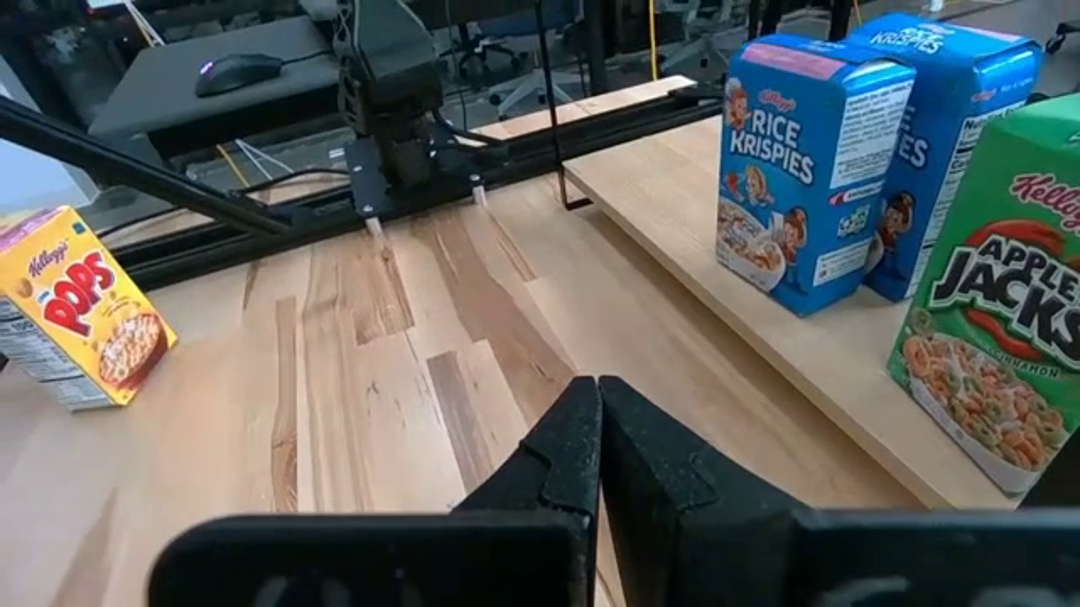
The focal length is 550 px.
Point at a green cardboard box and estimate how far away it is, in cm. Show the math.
Position in the image: (996, 329)
Edges: (983, 128), (983, 469)
Size in the image = 469 - 128 = 341 px
True size: about 12.6 cm
Depth = focal length * true size / size in the image = 550 * 12.6 / 341 = 20.3 cm
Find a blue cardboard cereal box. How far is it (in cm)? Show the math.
Position in the image: (795, 169)
Edges: (766, 294), (829, 43)
Size in the image = sqrt((829 - 766)^2 + (294 - 43)^2) = 259 px
True size: about 12.9 cm
Depth = focal length * true size / size in the image = 550 * 12.9 / 259 = 27.4 cm
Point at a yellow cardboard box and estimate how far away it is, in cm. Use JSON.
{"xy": [76, 304], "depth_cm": 35.0}
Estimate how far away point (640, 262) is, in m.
0.427
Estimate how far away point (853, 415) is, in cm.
24.0
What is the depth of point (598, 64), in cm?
298.2
